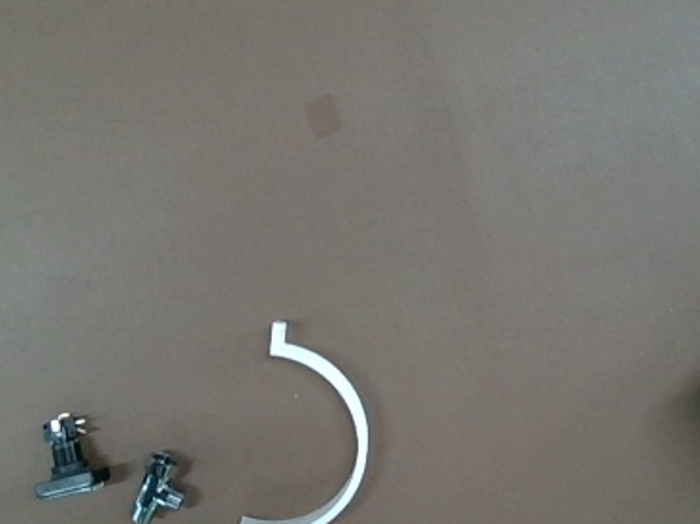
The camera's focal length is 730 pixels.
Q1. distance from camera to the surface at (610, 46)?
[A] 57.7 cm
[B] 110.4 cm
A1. A

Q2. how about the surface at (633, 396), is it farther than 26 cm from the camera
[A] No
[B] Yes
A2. B

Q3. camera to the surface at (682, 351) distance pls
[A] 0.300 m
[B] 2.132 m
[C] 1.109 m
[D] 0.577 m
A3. D

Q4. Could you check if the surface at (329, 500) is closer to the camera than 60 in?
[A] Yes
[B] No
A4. A

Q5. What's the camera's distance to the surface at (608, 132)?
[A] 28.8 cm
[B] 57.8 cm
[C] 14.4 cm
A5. B

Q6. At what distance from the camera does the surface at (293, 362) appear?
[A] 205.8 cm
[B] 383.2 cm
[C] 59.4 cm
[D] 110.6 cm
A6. C

